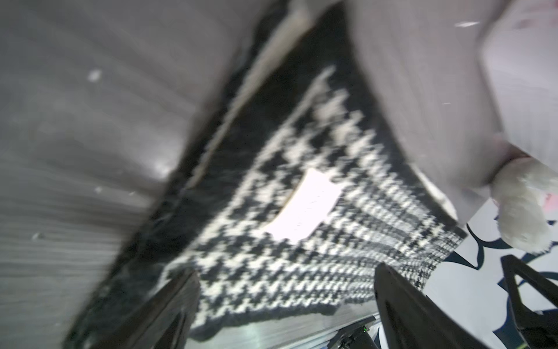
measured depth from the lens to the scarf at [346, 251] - 22 cm
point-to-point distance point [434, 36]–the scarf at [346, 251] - 20 cm
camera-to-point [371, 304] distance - 46 cm
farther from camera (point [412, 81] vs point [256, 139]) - point [412, 81]
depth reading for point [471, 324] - 56 cm
